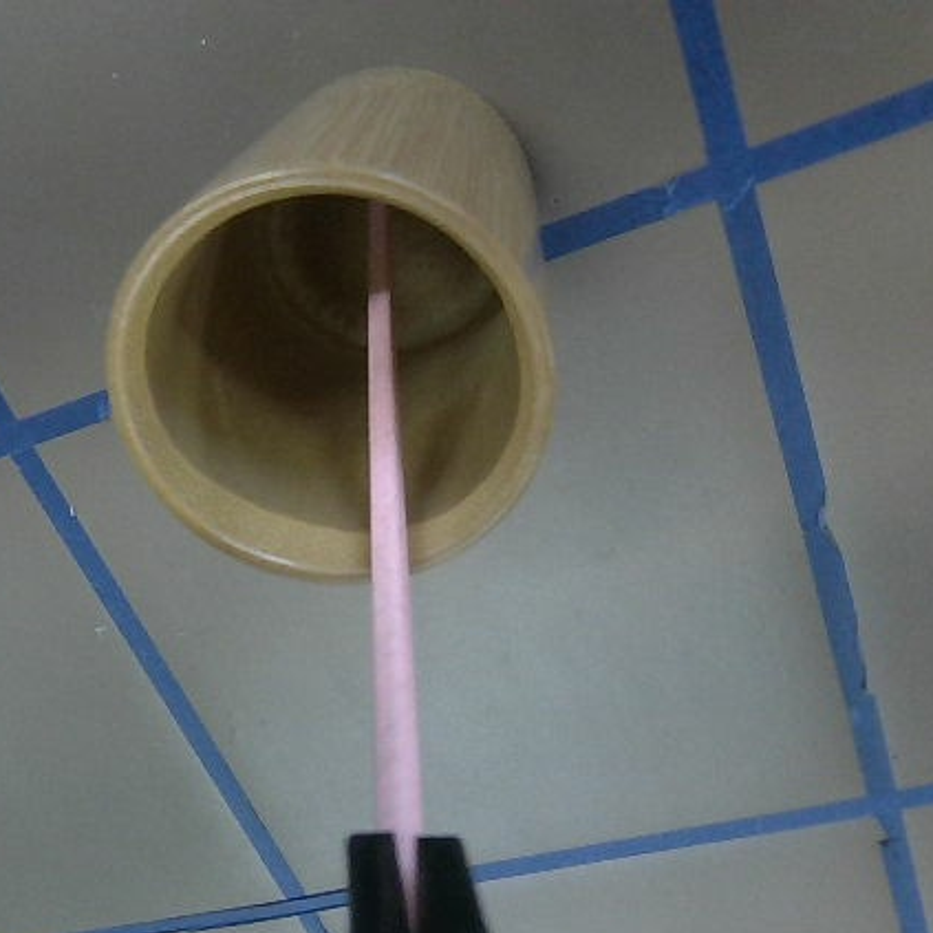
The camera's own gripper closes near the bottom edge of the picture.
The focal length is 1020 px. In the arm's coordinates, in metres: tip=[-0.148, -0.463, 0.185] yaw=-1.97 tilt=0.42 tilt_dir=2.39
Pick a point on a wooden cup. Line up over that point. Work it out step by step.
Wooden cup: at (239, 354)
Where the gripper would land: (455, 441)
Offset right in the image: about -0.052 m
Offset up in the image: about 0.049 m
Image right, in the arm's axes = (cos(yaw), sin(yaw)) = (cos(-1.97), sin(-1.97)) = (-0.389, -0.921)
Image up, in the arm's axes = (-sin(yaw), cos(yaw)) = (0.921, -0.389)
Move = offset right * image right + offset up * image up = -0.052 * (-0.389, -0.921) + 0.049 * (0.921, -0.389) = (0.065, 0.029) m
Goal = tip + move = (-0.148, -0.463) + (0.065, 0.029) = (-0.083, -0.434) m
Distance to move = sqrt(0.065^2 + 0.029^2) = 0.071 m
Lined up before the move (within 0.02 m)? 0.071 >= 0.02, so no
